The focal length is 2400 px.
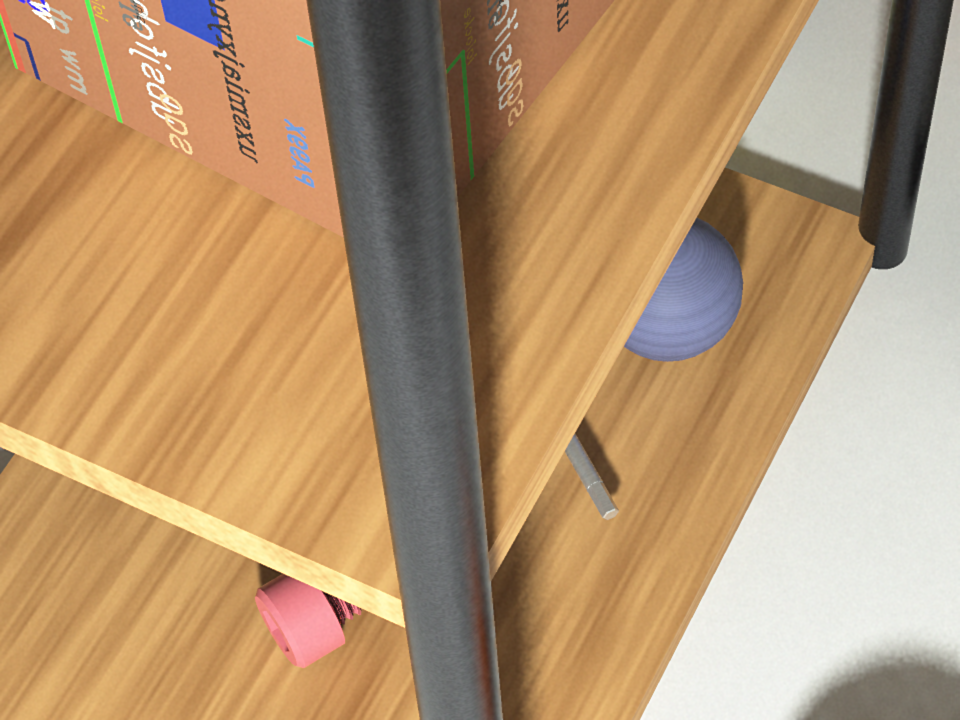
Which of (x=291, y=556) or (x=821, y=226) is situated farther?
(x=821, y=226)

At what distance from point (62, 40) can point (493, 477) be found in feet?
0.416

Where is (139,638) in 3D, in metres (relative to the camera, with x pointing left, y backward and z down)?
(0.094, -0.659, 0.077)

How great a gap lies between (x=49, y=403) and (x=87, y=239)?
0.039m

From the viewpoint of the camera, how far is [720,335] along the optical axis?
0.681 meters

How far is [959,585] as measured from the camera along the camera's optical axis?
67.0cm

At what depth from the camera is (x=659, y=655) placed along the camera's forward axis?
25.58 inches

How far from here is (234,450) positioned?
0.451m

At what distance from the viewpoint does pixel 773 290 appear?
0.712 metres

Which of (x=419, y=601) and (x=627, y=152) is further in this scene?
(x=627, y=152)

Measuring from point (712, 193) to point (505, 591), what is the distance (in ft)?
0.489

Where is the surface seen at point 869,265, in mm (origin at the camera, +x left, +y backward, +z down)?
(-118, -724, -29)

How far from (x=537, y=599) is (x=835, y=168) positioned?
0.181 meters

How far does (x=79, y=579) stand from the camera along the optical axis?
670mm

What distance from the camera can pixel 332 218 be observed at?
472 mm

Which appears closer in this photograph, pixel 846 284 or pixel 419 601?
pixel 419 601

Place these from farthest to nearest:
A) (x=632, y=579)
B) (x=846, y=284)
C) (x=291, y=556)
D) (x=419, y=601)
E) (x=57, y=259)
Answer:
(x=846, y=284), (x=632, y=579), (x=57, y=259), (x=291, y=556), (x=419, y=601)

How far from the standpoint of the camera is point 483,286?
0.469 meters

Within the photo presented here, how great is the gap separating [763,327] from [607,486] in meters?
0.071

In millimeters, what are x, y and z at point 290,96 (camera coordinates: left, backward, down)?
(35, -445, -49)

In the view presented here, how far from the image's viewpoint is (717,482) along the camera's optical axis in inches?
26.69

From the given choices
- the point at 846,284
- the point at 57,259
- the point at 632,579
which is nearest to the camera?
the point at 57,259

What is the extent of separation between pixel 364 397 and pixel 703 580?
22.9 centimetres
